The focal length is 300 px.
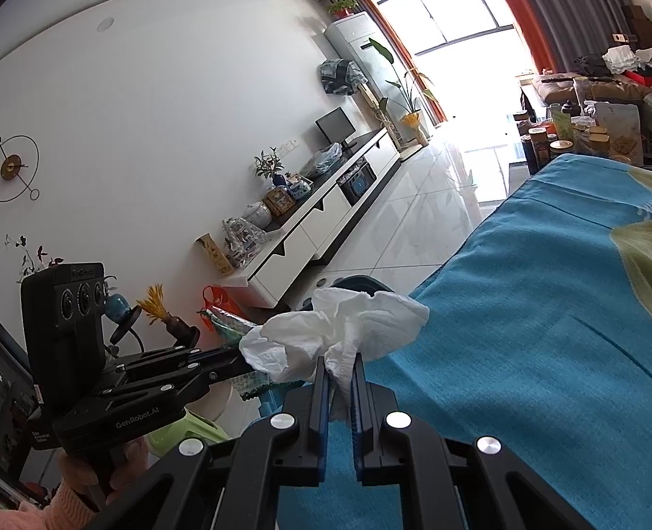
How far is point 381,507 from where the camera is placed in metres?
0.104

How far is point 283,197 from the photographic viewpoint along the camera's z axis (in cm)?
193.6

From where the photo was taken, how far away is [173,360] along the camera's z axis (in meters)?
0.176

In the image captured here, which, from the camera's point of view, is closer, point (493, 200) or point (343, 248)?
point (493, 200)

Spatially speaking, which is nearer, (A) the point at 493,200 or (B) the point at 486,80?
(A) the point at 493,200

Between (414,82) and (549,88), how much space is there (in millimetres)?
1756

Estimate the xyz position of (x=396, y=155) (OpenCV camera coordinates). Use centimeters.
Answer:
(66.3, -106.4, 264.1)

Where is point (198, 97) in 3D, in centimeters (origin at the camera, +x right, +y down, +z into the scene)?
(-90.0, -119.9, 169.1)

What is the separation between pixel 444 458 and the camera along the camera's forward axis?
5.7cm

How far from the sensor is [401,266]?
1500 mm

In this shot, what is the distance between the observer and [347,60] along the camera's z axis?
2468 millimetres

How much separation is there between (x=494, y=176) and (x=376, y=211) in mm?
919

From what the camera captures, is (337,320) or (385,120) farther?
(385,120)

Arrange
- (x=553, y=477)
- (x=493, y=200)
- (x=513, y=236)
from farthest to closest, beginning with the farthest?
(x=493, y=200) > (x=513, y=236) > (x=553, y=477)

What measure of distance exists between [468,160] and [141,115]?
2.396 m

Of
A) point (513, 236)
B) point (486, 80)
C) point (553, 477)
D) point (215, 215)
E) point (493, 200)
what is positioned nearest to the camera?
point (553, 477)

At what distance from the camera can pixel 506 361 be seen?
0.436 feet

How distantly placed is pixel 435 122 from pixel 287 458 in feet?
12.086

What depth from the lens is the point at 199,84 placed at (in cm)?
168.8

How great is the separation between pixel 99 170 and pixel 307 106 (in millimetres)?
1806

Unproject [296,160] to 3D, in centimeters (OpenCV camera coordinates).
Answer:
(-24.0, -83.8, 225.2)

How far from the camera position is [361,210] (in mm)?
2233

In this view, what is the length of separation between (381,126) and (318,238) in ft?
5.458
